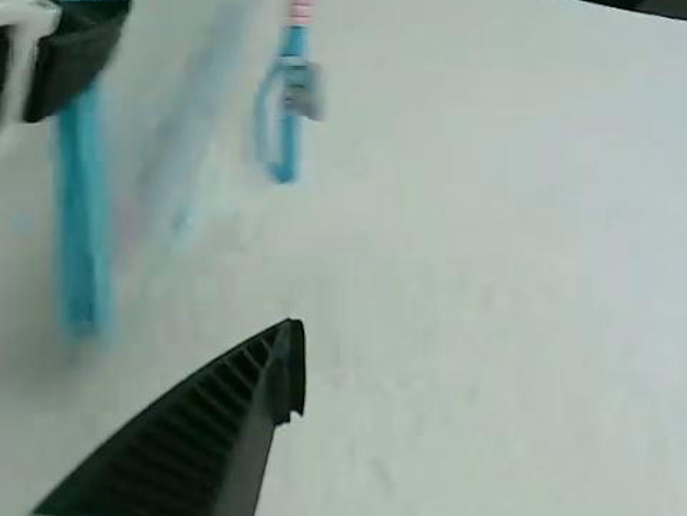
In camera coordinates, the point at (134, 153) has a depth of 445 mm.
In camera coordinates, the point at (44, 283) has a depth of 408 mm.
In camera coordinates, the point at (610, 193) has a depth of 411 mm.
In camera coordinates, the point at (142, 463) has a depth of 92 mm.
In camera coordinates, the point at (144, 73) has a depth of 476 mm.
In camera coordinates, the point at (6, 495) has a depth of 352 mm.
